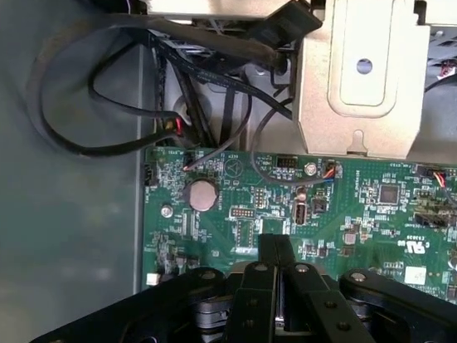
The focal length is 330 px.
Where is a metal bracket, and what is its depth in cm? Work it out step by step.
Pixel: (361, 77)
Opposite edges: (302, 46), (426, 56)
Apparent span = √((426 − 302)² + (56 − 46)²) = 124 px
True span ≈ 4.8 cm
Depth = focal length × true span ÷ apparent span = 330 × 4.8 ÷ 124 = 12.8 cm
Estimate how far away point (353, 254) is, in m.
0.215
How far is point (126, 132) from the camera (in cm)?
19.4
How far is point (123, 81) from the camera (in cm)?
18.7
